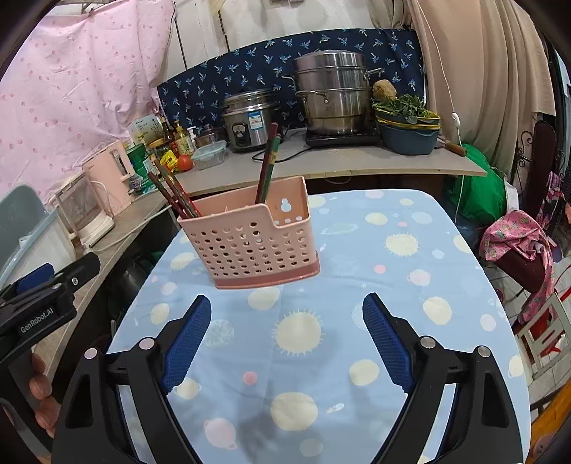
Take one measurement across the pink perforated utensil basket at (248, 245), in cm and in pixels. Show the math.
Physical span ≈ 15.7 cm
Edge pixels: (238, 189), (260, 286)
Apparent span = sqrt((260 - 238)^2 + (286 - 189)^2) = 99 px
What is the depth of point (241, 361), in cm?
25.6
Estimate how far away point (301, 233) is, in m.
0.301
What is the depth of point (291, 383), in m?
0.222
